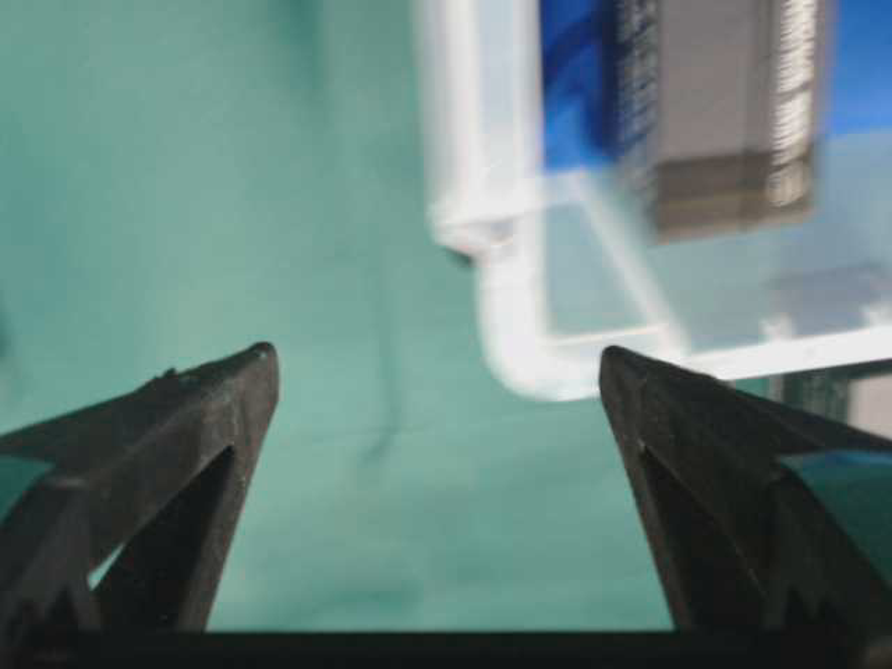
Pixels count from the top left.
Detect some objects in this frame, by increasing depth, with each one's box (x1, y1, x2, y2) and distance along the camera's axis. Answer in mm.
1. gray rectangular box: [619, 0, 829, 238]; 265 mm
2. clear plastic container: [420, 0, 892, 400]; 304 mm
3. blue plastic object: [539, 0, 892, 171]; 335 mm

